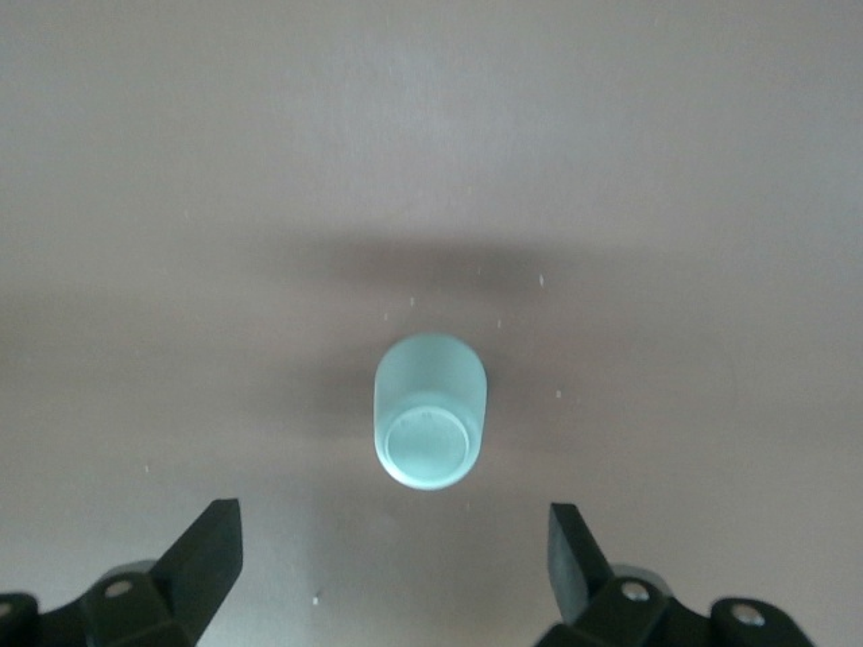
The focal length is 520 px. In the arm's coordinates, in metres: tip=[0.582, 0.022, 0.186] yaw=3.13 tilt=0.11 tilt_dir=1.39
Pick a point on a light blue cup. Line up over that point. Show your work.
Light blue cup: pixel (429, 378)
Spot straight below the gripper: (416, 388)
Gap right in the picture ≈ 0.007 m
Gap up in the picture ≈ 0.001 m
Picture right, in the arm's axes = (cos(yaw), sin(yaw)) = (cos(3.13), sin(3.13)) = (-1.000, 0.012)
Picture up, in the arm's axes = (-sin(yaw), cos(yaw)) = (-0.012, -1.000)
Move = gap right × picture right + gap up × picture up = 0.007 × (-1.000, 0.012) + 0.001 × (-0.012, -1.000) = (-0.007, -0.001) m
Goal = tip + move = (0.582, 0.022) + (-0.007, -0.001) = (0.575, 0.021) m
Distance to move = √((-0.007)² + (-0.001)²) = 0.007 m
Lined up to begin with (within 0.02 m)? 0.007 < 0.02, so yes
